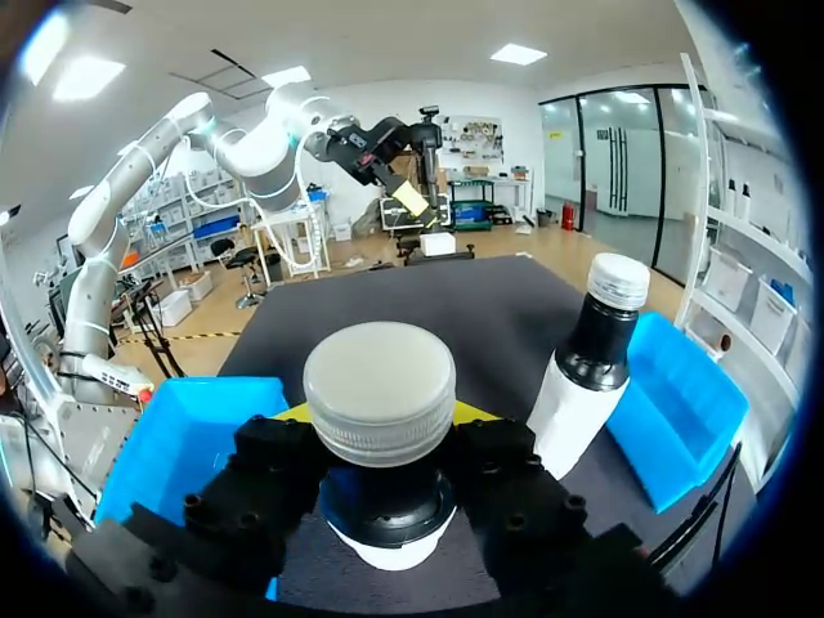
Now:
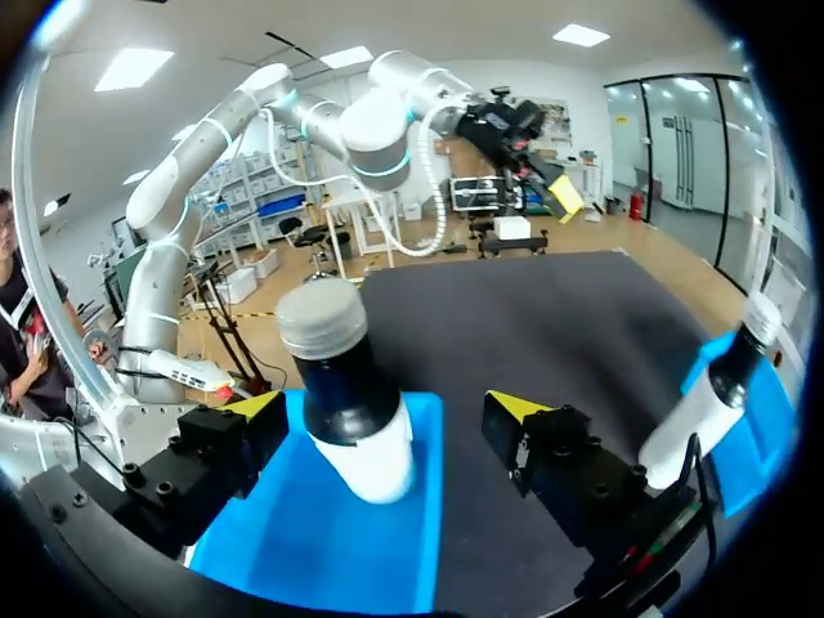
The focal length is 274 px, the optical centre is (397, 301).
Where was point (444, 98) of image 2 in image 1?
[316, 124]
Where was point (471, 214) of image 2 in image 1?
[398, 232]
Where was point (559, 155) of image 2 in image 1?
[490, 171]
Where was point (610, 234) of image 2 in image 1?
[541, 245]
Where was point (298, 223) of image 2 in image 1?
[230, 244]
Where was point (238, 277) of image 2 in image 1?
[174, 299]
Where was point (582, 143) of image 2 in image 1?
[514, 159]
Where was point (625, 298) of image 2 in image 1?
[517, 296]
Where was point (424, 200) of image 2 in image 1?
[355, 220]
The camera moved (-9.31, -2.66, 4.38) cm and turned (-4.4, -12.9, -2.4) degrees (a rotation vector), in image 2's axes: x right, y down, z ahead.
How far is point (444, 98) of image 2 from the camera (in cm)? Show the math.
Same point in image 1: (316, 124)
Lens distortion: too large to triangulate
Estimated depth: about 28.2 cm
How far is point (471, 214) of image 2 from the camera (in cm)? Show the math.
Same point in image 1: (398, 232)
Lens distortion: small
Without the rotation = (398, 232) rotated by (4.4, 12.9, 2.4) degrees = (465, 208)
Disparity in x = 465 - 471 = -6 px, too small to triangulate
Estimated depth: about 335.0 cm
